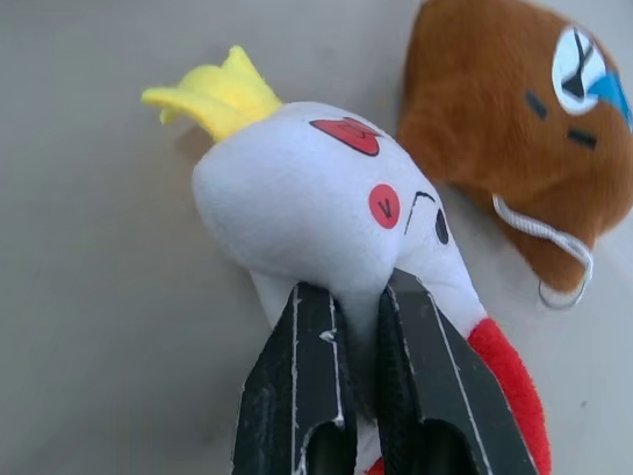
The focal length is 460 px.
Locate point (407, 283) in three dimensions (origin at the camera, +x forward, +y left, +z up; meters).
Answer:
(0.084, -0.016, -0.008)

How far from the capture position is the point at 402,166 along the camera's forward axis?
0.100 metres

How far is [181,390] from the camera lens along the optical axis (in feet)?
0.331

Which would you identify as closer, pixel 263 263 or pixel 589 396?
pixel 263 263

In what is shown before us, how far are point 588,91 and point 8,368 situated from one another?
17.9 cm

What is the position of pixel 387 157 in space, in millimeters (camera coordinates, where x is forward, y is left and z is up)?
(96, -15, 17)

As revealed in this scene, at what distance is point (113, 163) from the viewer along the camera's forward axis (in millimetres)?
115

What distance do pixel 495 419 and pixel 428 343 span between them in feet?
0.044

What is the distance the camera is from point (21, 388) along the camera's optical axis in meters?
0.091

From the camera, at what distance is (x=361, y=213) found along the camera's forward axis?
0.081m

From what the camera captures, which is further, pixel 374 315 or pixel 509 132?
pixel 509 132

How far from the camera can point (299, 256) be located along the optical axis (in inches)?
3.14

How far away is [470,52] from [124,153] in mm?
111

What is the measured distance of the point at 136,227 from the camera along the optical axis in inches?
4.41

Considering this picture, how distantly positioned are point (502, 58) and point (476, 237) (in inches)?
2.49

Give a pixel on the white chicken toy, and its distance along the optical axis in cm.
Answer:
(328, 216), 7.8 cm

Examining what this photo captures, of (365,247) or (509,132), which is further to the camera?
(509,132)

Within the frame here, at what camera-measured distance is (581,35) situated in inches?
6.09
